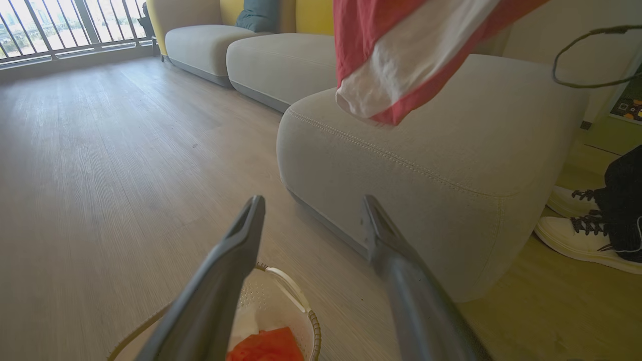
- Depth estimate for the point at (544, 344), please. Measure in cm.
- 48.7 centimetres
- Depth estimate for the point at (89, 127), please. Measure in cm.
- 127.8 centimetres
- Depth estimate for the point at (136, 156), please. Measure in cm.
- 104.1 centimetres
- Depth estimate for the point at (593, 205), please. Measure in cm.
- 74.3 centimetres
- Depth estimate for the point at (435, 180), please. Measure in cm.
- 38.5 centimetres
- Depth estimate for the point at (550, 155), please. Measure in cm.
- 44.0 centimetres
